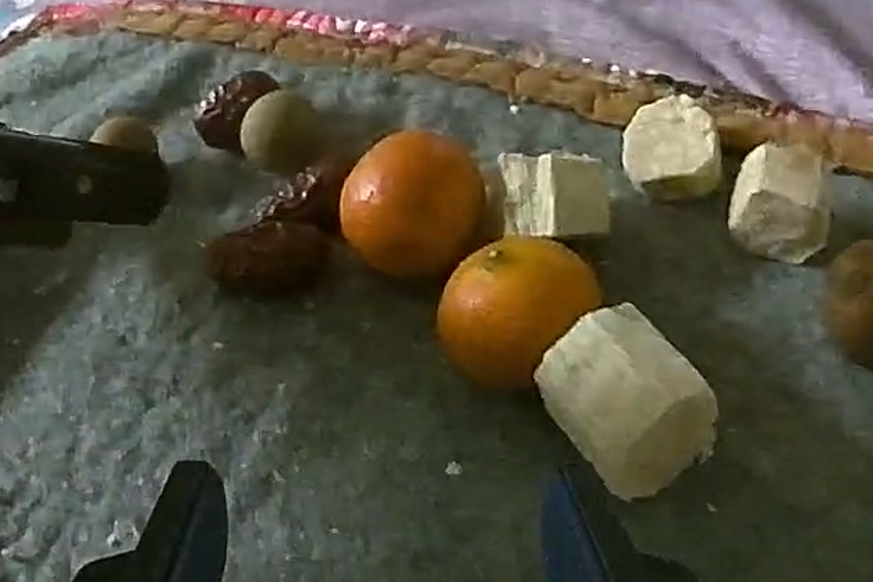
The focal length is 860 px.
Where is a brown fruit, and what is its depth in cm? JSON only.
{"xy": [219, 119], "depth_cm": 24.2}
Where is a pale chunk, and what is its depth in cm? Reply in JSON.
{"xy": [636, 408], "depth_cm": 14.4}
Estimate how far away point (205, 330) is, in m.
0.208
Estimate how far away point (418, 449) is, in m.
0.175
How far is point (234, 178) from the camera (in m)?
0.243
